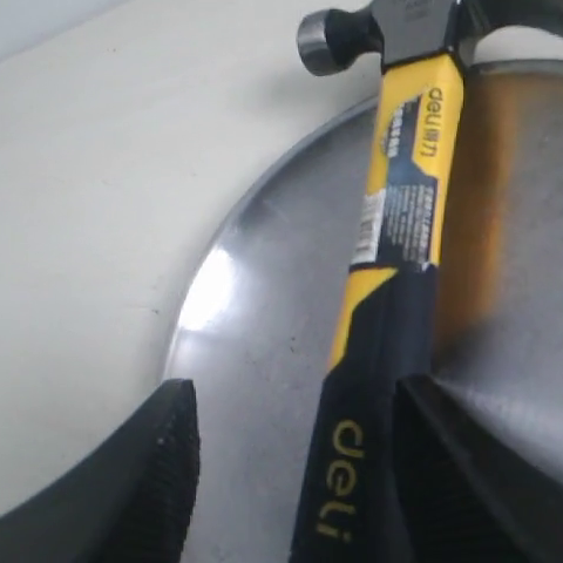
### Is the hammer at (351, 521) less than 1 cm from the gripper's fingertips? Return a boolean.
false

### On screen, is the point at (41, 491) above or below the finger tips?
below

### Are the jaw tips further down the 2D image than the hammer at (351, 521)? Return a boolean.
false

